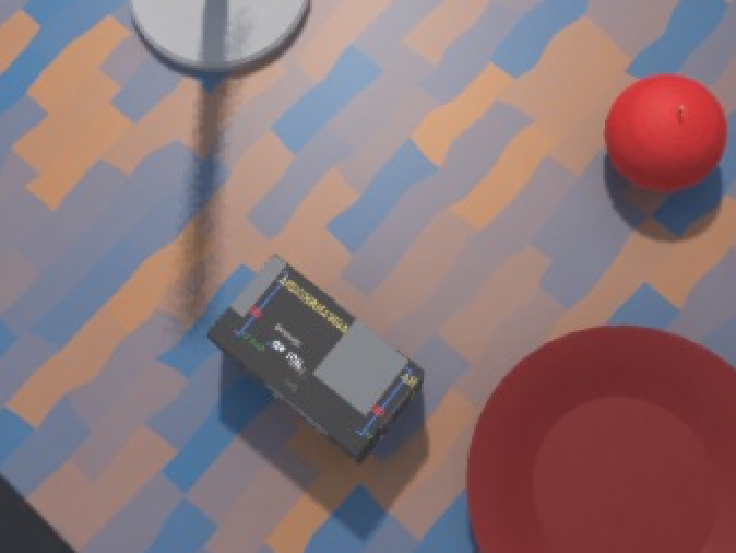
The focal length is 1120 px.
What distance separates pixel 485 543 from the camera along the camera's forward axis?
719mm

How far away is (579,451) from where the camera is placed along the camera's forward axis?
2.458ft

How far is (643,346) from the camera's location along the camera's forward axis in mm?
748

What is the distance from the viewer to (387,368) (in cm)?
69.6

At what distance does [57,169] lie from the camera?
80.4cm

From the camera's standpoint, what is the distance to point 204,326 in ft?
2.546

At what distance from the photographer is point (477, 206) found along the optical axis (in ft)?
2.596

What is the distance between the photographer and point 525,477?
74.4cm
